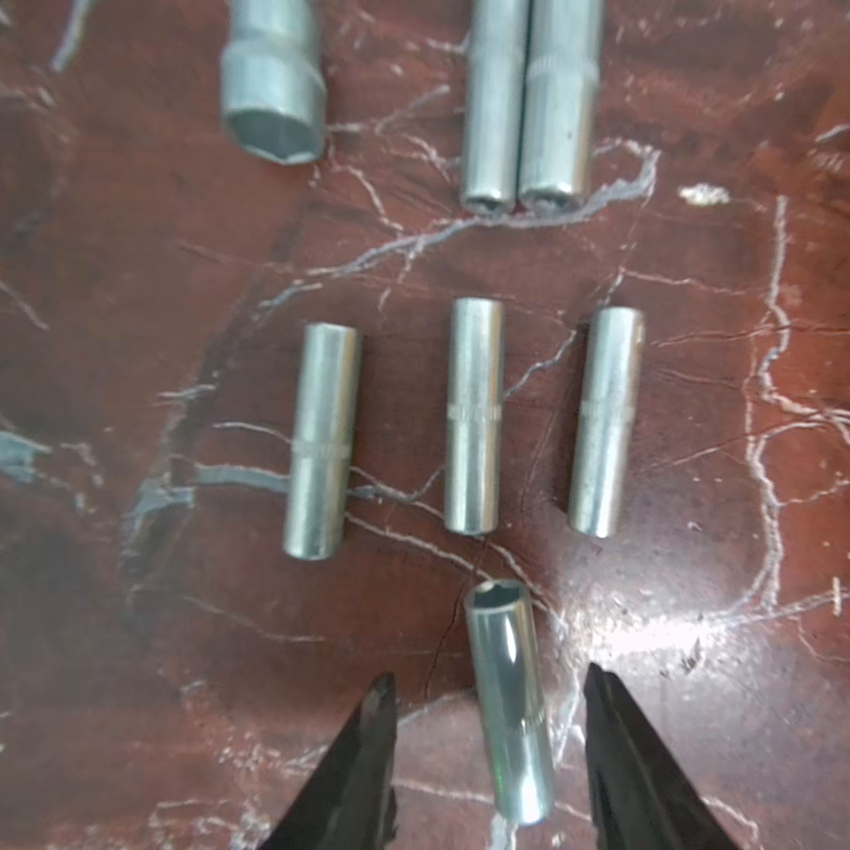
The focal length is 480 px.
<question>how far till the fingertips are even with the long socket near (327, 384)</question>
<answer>Looks like 1.0 inches.</answer>
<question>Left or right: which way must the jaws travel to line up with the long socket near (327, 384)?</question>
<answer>Left, no doubt.</answer>
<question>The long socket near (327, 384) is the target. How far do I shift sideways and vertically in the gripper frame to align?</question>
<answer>Shift 1.3 inches left and 2.0 inches up.</answer>
